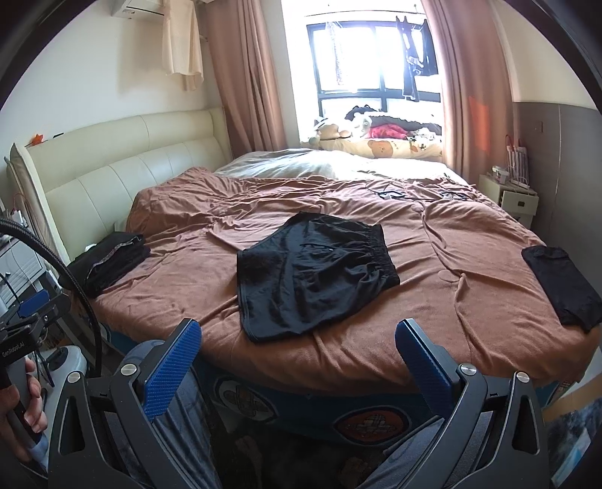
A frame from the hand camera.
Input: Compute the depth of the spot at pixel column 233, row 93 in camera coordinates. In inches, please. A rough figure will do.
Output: ~62 in
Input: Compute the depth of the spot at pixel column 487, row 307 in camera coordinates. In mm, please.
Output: ~354 mm
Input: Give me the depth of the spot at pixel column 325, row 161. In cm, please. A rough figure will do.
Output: ~125 cm
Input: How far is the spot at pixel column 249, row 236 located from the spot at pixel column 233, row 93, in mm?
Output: ~1595 mm
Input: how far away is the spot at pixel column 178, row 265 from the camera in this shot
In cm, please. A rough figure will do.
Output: ~60 cm
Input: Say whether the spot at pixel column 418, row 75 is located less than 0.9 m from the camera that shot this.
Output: no
